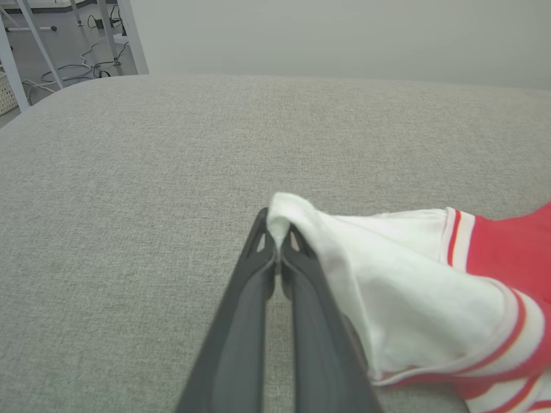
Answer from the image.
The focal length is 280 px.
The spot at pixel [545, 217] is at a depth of 7.7 inches.
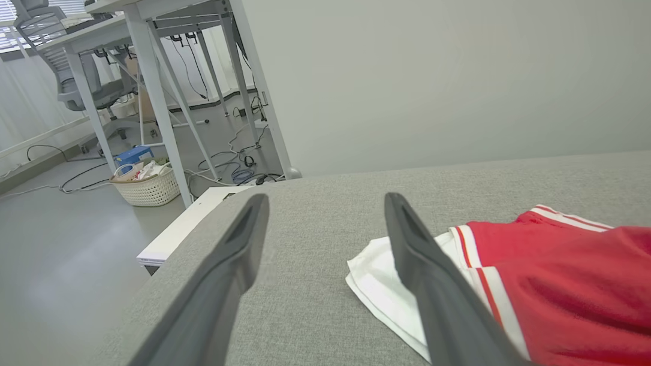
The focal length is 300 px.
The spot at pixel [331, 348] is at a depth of 8.7 inches.
